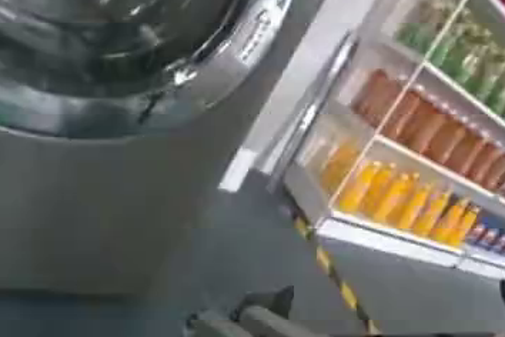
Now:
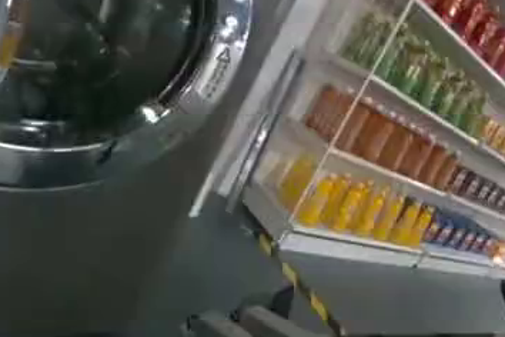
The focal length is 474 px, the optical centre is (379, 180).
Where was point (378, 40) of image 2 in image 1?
[436, 26]
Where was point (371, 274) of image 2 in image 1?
[407, 270]
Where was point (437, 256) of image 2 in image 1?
[478, 259]
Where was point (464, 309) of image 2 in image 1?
[502, 317]
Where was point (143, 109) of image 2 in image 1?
[176, 65]
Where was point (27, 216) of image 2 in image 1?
[53, 167]
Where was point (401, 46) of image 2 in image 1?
[459, 34]
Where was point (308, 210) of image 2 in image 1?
[349, 197]
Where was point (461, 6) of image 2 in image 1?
out of view
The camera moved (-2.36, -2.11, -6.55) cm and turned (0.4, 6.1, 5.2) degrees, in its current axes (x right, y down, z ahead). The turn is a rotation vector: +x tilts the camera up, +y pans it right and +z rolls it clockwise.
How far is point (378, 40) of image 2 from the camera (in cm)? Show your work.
In image 1: (436, 26)
Lens distortion: small
Without the rotation = (436, 26) rotated by (-0.4, -6.1, -5.2) degrees = (371, 28)
Shift in y = 28 - 40 = -12 px
Pixels from centre = 28 - 180 = -152 px
Depth = (focal length * move down - pixels from centre * move ahead) / shift = (474 * (-2.11) - (-152) * (-6.55)) / (-12) = (-1000.14 - 995.6) / (-12) = -1995.74 / (-12) = 166.3 cm
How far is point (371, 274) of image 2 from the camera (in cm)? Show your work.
In image 1: (407, 270)
Lens distortion: small
Without the rotation = (407, 270) rotated by (-0.4, -6.1, -5.2) degrees = (365, 273)
Shift in x = 365 - 371 = -6 px, too small to triangulate
Depth ≈ 200.0 cm
